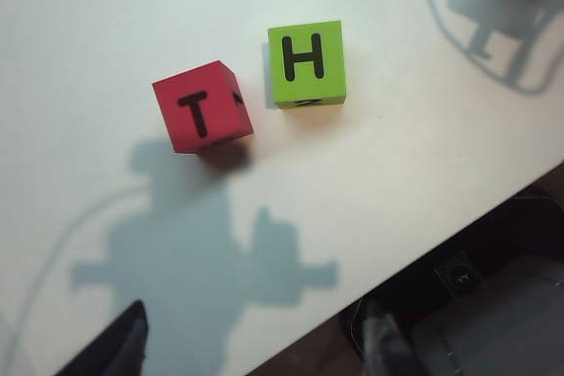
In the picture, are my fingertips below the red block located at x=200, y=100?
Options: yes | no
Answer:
yes
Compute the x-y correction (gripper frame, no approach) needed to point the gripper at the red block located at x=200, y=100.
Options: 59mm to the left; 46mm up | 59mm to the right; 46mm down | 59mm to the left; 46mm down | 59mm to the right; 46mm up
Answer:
59mm to the left; 46mm down
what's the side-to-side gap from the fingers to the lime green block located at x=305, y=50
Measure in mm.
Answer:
12mm to the right
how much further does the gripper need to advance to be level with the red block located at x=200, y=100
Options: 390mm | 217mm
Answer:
217mm
